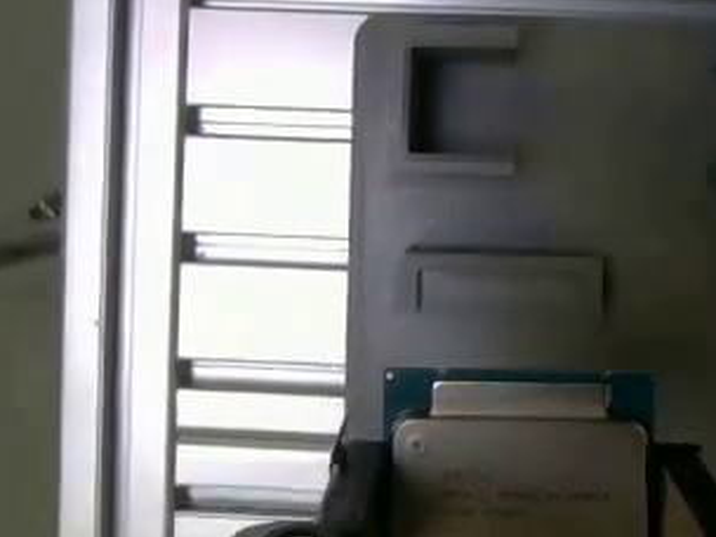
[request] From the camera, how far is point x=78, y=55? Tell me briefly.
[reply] Point x=78, y=55 is at a depth of 0.293 m.
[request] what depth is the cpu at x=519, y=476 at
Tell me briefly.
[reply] The estimated depth of the cpu at x=519, y=476 from the camera is 0.153 m.
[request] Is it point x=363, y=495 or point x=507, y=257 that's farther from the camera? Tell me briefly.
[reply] Between point x=363, y=495 and point x=507, y=257, the one lying at greater depth is point x=507, y=257.
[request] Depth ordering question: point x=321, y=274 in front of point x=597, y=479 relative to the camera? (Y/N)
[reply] N.
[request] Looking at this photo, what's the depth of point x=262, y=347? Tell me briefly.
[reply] From the lens, point x=262, y=347 is about 0.298 m away.
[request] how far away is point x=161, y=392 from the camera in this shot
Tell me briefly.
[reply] The distance from the camera to point x=161, y=392 is 0.303 m.
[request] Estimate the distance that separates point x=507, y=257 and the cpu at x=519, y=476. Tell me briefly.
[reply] The actual distance between point x=507, y=257 and the cpu at x=519, y=476 is close to 0.121 m.
